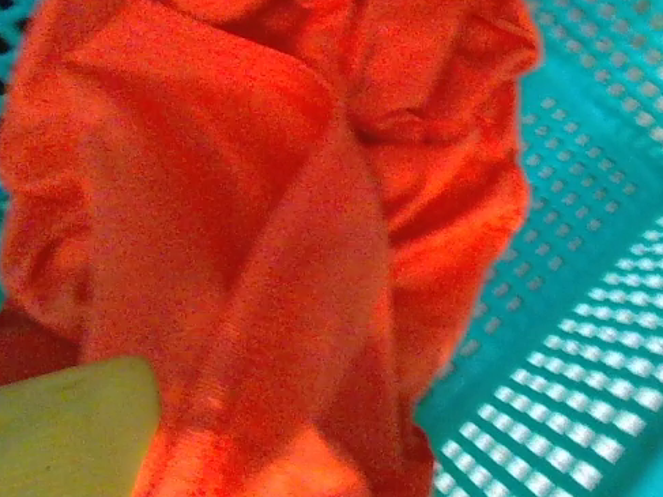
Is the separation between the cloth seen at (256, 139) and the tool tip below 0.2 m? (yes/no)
Yes.
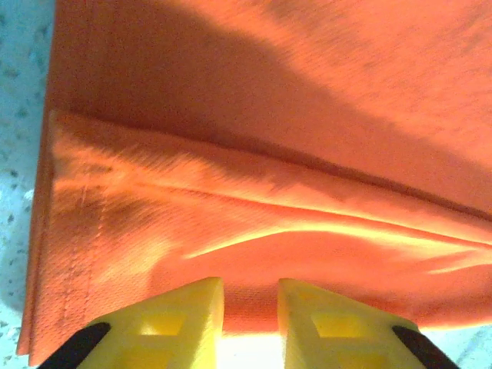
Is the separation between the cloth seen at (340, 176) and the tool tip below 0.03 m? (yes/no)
No.
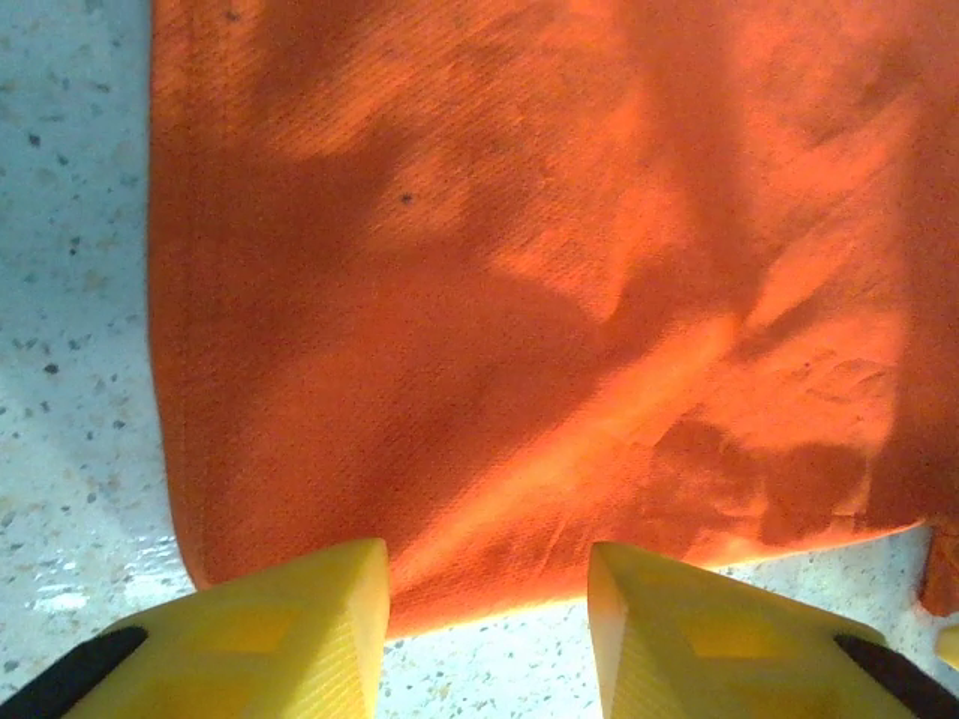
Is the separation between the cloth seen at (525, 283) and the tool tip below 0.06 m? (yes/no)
No.
